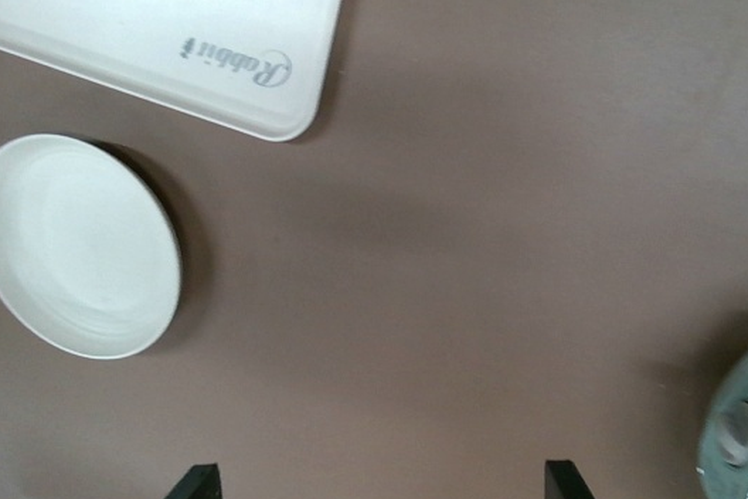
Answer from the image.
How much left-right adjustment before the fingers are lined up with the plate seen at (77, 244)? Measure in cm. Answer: 29.2 centimeters left to line up with the plate seen at (77, 244).
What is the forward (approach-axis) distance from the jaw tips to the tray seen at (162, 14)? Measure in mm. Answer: 270 millimeters from the fingertips.
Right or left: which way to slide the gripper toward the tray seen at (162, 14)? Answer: I'm going with left.
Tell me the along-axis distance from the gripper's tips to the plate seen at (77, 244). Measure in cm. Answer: Roughly 33.2 centimeters ahead of the tips.
